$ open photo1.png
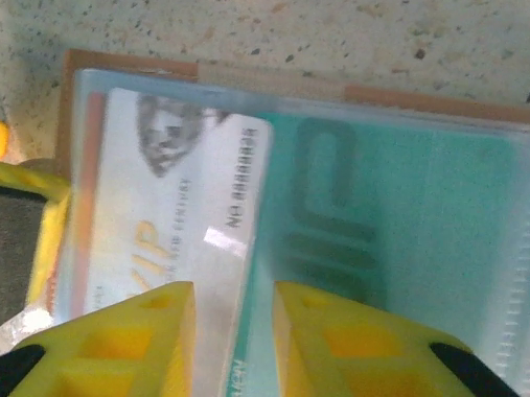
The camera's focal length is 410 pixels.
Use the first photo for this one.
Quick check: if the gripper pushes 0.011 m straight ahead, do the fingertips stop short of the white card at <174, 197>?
yep
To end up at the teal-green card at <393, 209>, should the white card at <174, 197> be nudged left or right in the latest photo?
right
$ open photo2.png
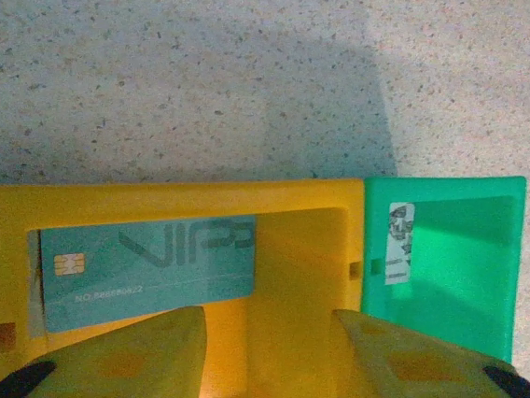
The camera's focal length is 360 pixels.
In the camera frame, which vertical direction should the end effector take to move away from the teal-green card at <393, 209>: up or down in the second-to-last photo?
down
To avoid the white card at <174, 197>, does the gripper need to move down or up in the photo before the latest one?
down
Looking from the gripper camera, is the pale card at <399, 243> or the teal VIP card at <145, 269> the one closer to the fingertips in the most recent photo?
the teal VIP card
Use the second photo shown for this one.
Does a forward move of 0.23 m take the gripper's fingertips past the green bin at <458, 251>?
yep
